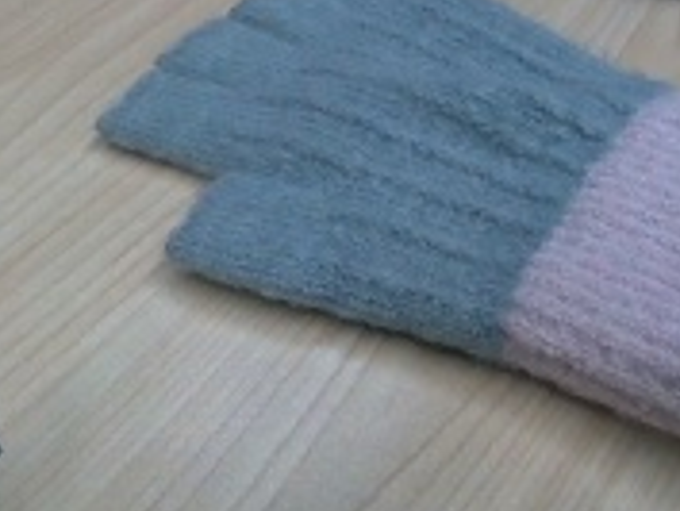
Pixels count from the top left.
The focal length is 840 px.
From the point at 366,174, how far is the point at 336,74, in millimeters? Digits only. 33
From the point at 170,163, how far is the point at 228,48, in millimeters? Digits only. 35
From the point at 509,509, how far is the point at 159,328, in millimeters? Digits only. 70
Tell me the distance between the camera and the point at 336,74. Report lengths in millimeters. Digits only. 190
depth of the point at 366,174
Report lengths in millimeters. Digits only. 169
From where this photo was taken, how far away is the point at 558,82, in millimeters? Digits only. 189
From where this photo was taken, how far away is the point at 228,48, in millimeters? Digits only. 203
